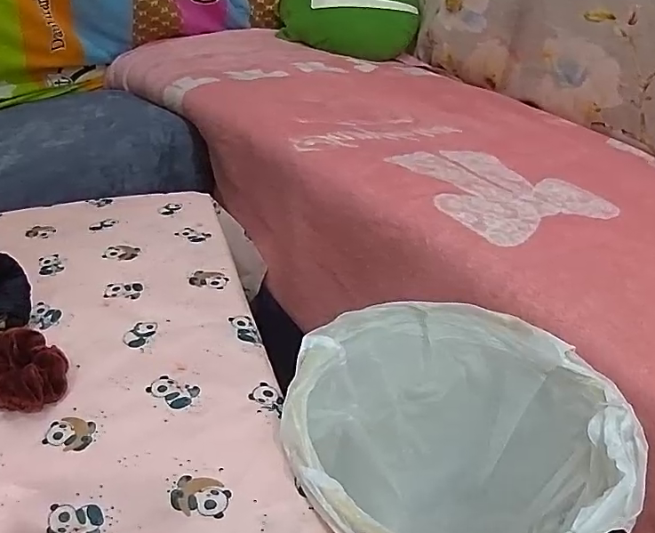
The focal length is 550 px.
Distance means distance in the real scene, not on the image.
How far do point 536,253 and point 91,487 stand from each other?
1.424ft

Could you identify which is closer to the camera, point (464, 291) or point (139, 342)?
point (139, 342)

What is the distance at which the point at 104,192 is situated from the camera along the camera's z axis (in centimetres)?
83.9

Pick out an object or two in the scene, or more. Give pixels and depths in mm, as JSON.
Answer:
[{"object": "bin", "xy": [459, 449], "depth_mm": 495}]

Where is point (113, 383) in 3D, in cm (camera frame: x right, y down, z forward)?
(-15.0, 7.6, 35.9)

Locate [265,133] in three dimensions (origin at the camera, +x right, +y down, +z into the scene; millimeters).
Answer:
(-85, -183, 735)

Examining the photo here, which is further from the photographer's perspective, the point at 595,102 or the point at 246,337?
the point at 595,102

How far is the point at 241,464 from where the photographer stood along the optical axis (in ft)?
1.021

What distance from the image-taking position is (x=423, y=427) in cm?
49.5

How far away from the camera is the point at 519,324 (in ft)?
1.416

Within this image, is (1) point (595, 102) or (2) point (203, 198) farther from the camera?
(1) point (595, 102)

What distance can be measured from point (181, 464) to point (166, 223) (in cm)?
32.0

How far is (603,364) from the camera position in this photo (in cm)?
39.8

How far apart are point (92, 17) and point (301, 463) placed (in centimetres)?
109.9

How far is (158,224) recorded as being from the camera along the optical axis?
567 millimetres

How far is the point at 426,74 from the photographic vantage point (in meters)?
1.219

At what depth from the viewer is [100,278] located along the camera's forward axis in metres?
0.470

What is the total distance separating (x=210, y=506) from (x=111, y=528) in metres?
0.059
